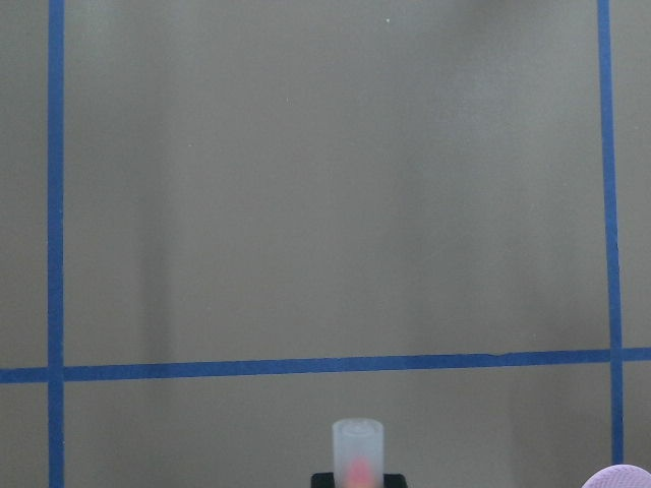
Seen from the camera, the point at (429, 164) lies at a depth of 34 cm.
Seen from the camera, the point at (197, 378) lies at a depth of 32 cm.
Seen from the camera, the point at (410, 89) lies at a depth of 34 cm.
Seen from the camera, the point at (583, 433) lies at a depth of 35 cm.
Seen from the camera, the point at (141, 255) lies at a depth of 32 cm.
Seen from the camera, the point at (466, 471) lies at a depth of 34 cm.
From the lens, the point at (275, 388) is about 33 cm away.
